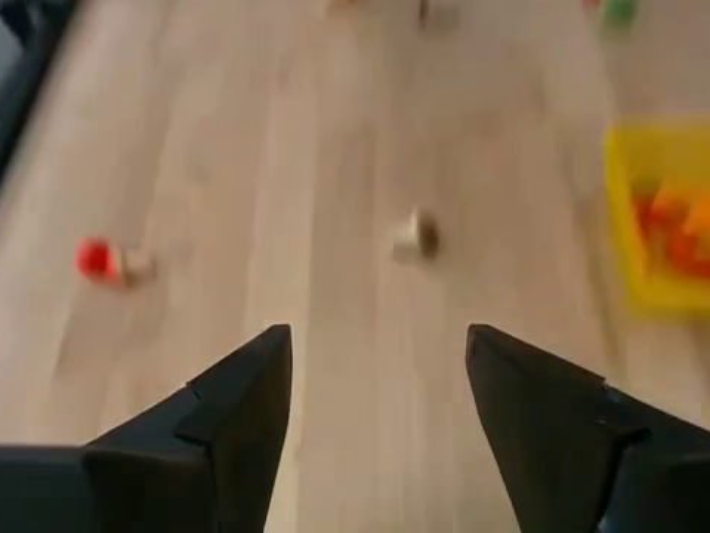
Compute the depth of the point at (360,145) in camera coordinates. (in millimetres) Just the number.
393
Compute the depth of the point at (536,393) in camera coordinates. (in millimetres) Just the number.
78
Compute the depth of the point at (6,105) in camera coordinates. (in millimetres) Just the number.
460
Compute the depth of the point at (28,493) in camera coordinates. (in millimetres) Just the number.
34
Compute the depth of the point at (133,293) in camera coordinates. (in millimetres) Just the number.
358
Compute the depth of the point at (444,391) in camera coordinates. (in millimetres) Just the number.
295
